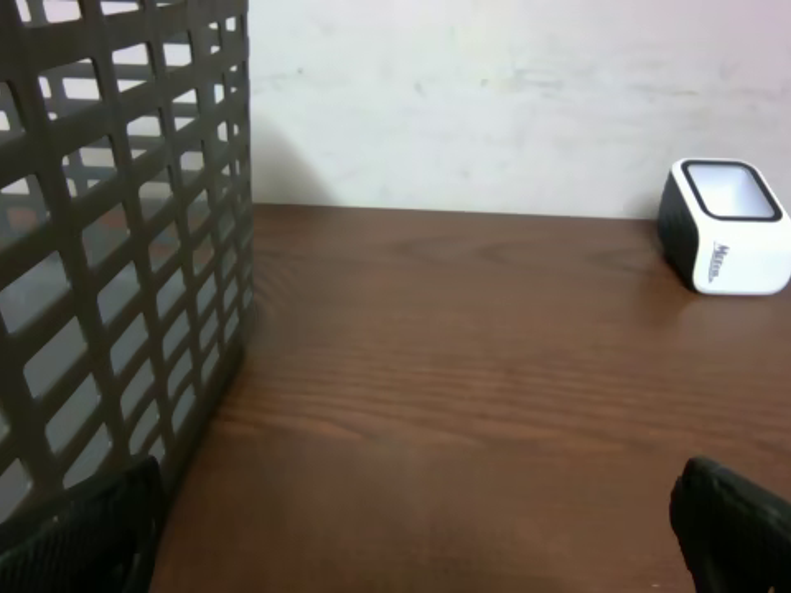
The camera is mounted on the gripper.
**Question:** you're the gripper. is the grey slatted basket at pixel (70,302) less than 26 cm from your fingertips? Answer yes or no.
**Answer:** yes

